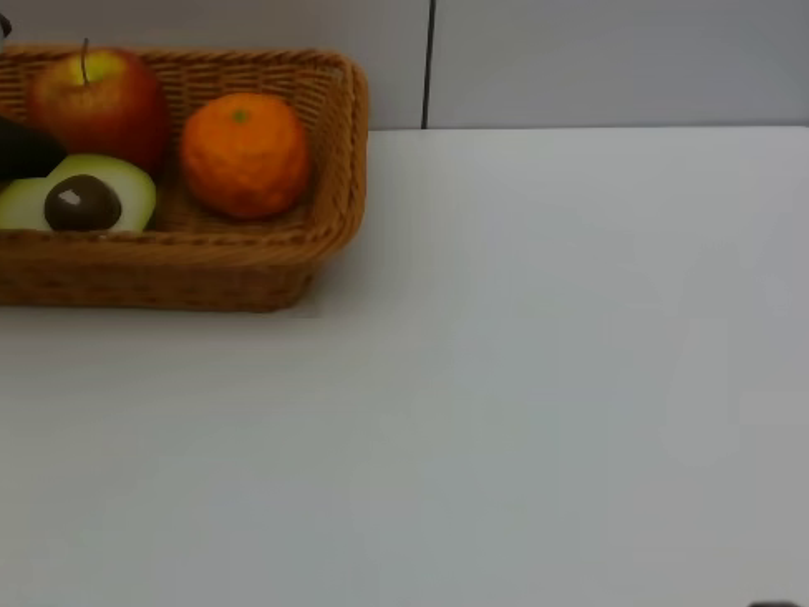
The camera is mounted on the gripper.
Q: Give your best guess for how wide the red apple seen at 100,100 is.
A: 0.080 m
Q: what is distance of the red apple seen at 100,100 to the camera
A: 0.567 m
